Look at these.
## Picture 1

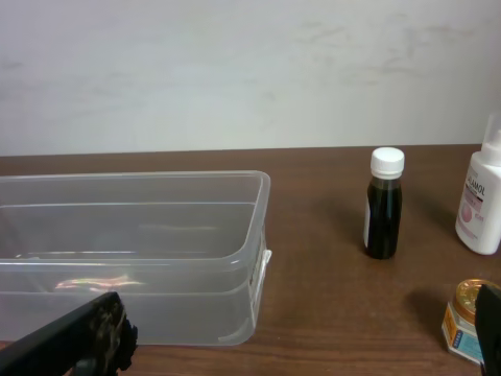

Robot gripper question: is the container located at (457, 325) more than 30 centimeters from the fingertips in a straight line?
no
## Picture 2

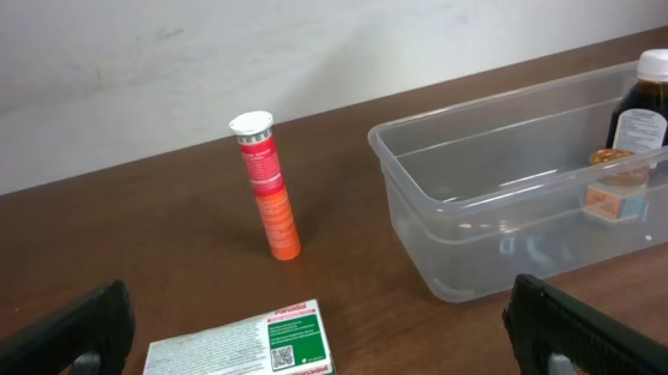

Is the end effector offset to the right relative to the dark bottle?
no
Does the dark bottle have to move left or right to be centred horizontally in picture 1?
left
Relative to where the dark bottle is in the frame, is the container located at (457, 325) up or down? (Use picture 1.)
down
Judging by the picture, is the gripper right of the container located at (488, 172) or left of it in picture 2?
left
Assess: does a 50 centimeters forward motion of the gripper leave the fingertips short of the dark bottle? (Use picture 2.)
no
